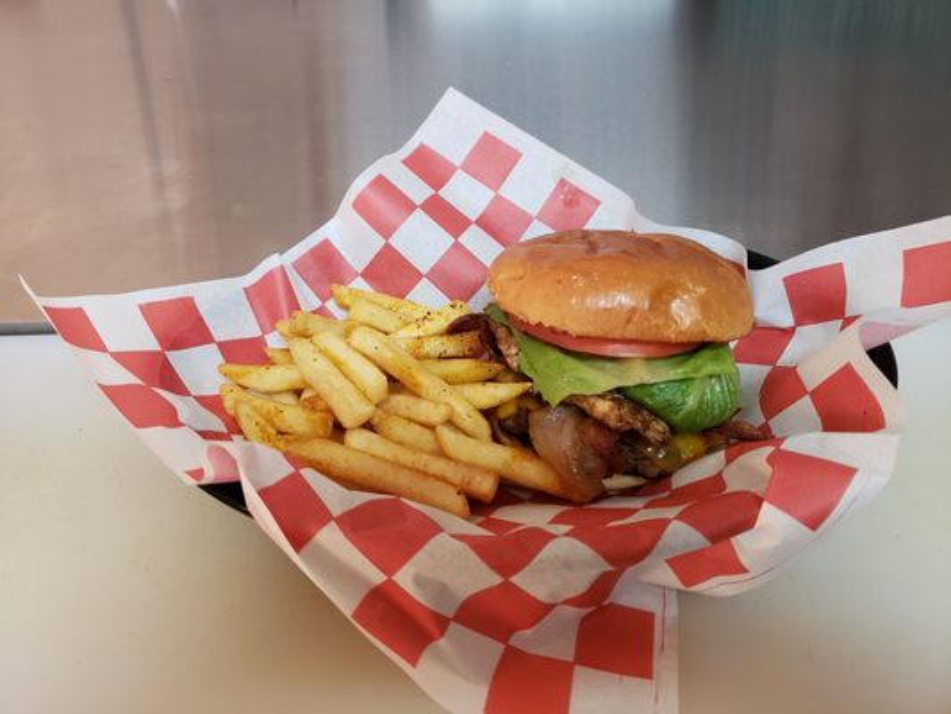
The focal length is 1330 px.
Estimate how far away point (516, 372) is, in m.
0.580
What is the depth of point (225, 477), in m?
0.475
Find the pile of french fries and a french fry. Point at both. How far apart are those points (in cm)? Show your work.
Pile of french fries: at (388, 404), depth ≈ 55.1 cm
French fry: at (377, 473), depth ≈ 50.3 cm
Offset in the image plane ≈ 2.5 cm
Depth offset = 55.1 - 50.3 = 4.8 cm
Straight-line distance = sqrt(offset in the image plane^2 + depth offset^2) = sqrt(2.5^2 + 4.8^2) = 5.4 cm
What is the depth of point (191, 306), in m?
0.599
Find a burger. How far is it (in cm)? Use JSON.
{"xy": [618, 352], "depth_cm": 53.8}
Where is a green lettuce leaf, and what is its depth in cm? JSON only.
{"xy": [609, 370], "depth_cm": 54.1}
